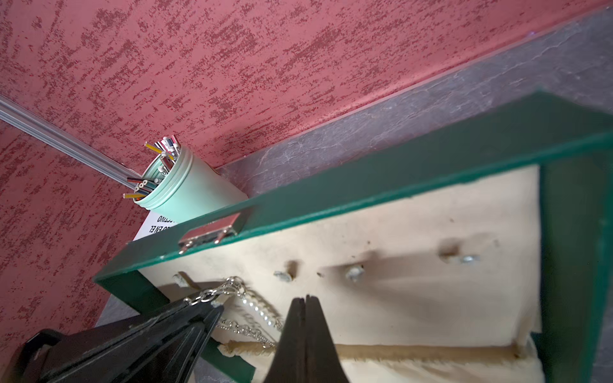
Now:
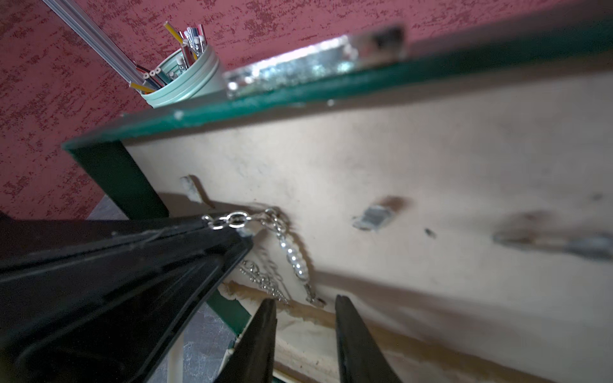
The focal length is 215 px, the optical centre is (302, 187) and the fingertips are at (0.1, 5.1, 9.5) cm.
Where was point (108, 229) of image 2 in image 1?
[126, 324]
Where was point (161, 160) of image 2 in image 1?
[159, 269]
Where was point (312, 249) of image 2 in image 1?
[270, 298]
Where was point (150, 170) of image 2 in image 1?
[151, 276]
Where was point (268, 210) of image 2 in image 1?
[230, 280]
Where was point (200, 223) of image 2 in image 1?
[184, 304]
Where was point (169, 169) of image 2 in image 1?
[165, 271]
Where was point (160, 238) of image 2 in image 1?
[158, 322]
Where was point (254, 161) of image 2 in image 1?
[215, 257]
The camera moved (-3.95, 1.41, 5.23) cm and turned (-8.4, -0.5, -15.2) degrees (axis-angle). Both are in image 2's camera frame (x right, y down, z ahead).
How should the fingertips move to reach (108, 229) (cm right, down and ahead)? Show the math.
In image 1: (126, 324)
Lens distortion: small, but non-square pixels can throw off triangulation
Depth ≈ 7.5 cm
Right of the camera = (x − centre x) × depth ÷ focal length = (108 − 302) × 7.5 ÷ 215 = -6.8 cm
Down from the camera = (y − centre y) × depth ÷ focal length = (229 − 187) × 7.5 ÷ 215 = 1.5 cm
Offset = (right, down, depth) − fingertips = (-6.8, 1.5, 7.5) − (0.1, 5.1, 9.5) = (-6.9, -3.6, -2.0) cm
If I closed now, would that point be between the fingertips? no
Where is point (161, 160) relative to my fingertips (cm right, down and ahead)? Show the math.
In image 1: (159, 269)
Lens distortion: small, but non-square pixels can throw off triangulation
Depth ≈ 10.0 cm
Right of the camera = (x − centre x) × depth ÷ focal length = (161 − 302) × 10.0 ÷ 215 = -6.6 cm
Down from the camera = (y − centre y) × depth ÷ focal length = (160 − 187) × 10.0 ÷ 215 = -1.3 cm
Offset = (right, down, depth) − fingertips = (-6.6, -1.3, 10.0) − (0.1, 5.1, 9.5) = (-6.7, -6.4, 0.5) cm
If I closed now, would that point be between the fingertips? no
